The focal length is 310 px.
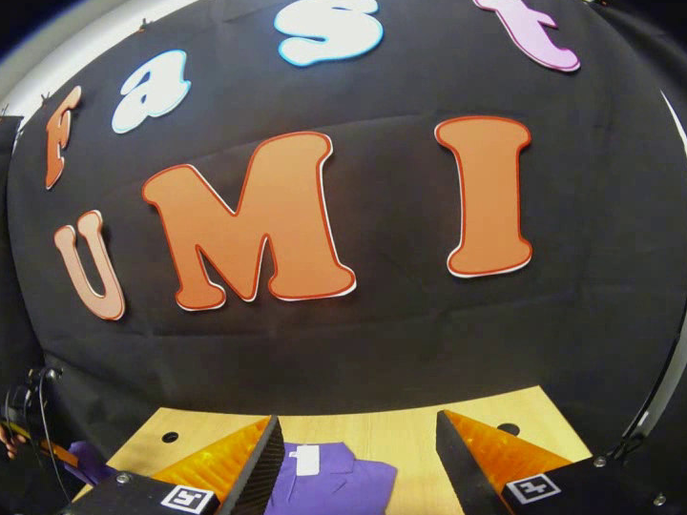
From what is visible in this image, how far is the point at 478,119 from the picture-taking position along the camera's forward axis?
0.392 m

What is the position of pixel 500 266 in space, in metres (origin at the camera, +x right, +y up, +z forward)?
(0.263, -0.011, 0.470)

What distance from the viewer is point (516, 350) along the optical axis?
0.542 meters

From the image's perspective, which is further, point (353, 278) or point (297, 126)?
point (353, 278)

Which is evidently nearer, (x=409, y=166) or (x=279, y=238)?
(x=409, y=166)

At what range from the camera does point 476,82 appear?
1.225 feet

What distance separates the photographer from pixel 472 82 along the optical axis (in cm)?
37.4

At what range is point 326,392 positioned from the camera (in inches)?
24.42

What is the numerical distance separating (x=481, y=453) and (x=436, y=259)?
409mm

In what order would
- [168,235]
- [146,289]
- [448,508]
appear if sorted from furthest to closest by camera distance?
[146,289]
[168,235]
[448,508]

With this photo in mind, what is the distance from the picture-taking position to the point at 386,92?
396 millimetres

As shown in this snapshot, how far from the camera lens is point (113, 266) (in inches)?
21.15

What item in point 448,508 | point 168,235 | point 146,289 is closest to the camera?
point 448,508

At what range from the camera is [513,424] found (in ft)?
1.624

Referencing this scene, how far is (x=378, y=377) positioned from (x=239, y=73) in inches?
27.87

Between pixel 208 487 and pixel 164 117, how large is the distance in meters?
0.610

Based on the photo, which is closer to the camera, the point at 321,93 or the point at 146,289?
the point at 321,93

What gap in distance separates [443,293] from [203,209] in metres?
0.433

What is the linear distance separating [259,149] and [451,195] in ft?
0.989

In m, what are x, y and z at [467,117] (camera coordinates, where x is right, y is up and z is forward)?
(0.181, 0.245, 0.393)

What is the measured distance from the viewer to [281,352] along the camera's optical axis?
57.5cm

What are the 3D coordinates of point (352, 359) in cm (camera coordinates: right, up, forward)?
(1.8, -22.4, 57.0)

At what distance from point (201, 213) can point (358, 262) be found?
27.8cm
